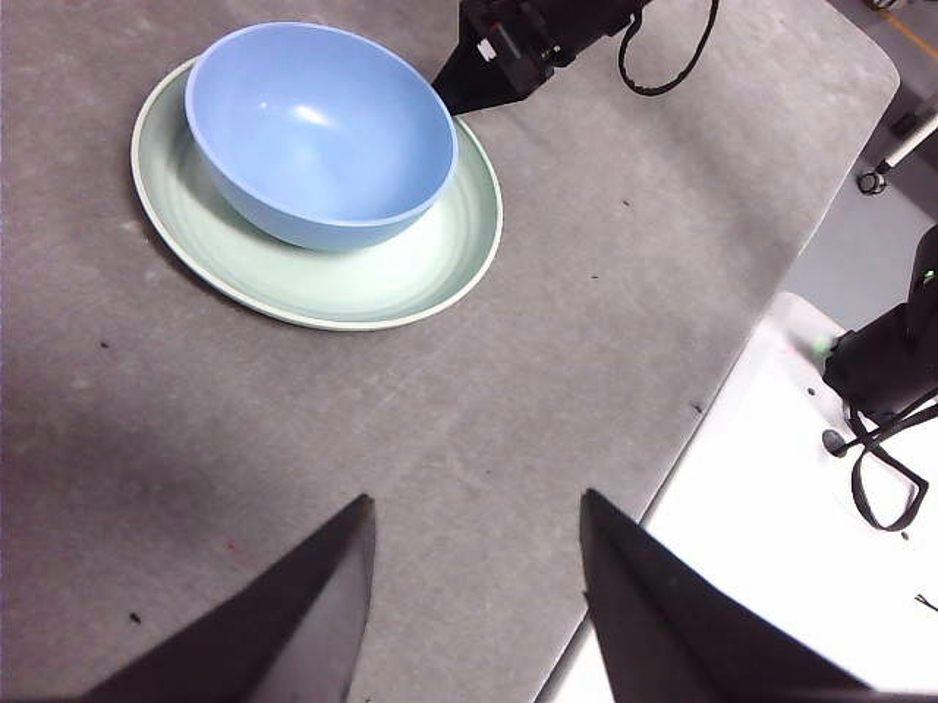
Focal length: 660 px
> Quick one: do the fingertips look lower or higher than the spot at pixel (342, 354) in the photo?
Lower.
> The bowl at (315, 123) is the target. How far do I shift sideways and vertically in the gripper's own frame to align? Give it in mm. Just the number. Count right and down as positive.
(-100, -59)
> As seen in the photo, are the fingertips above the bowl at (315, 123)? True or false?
False.
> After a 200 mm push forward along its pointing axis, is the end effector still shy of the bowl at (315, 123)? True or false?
True.
